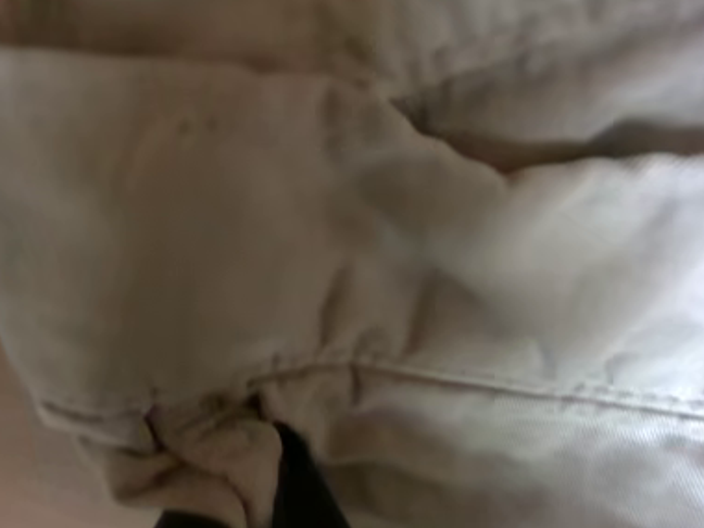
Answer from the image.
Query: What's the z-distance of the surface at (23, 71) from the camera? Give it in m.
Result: 0.08 metres
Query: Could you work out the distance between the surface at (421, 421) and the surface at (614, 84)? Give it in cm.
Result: 6 centimetres
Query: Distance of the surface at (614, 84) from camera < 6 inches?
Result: yes
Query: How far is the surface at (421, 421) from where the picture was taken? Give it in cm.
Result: 11 centimetres
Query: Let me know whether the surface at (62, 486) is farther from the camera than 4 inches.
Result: yes
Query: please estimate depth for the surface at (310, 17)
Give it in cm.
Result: 8 centimetres
